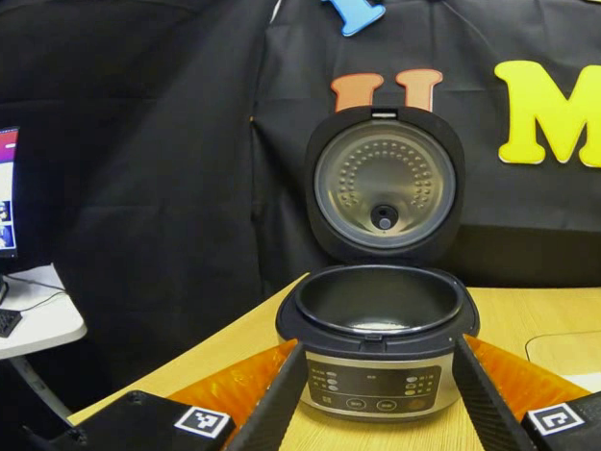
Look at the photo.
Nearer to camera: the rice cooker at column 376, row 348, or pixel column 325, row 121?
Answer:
The rice cooker at column 376, row 348.
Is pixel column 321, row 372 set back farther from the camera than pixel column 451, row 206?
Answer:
No.
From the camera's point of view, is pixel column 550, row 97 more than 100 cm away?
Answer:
No.
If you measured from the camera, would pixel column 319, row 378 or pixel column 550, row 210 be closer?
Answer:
Pixel column 319, row 378.
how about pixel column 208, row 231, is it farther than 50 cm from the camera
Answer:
Yes.
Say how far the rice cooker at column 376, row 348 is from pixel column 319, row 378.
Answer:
Around 6.7 cm.
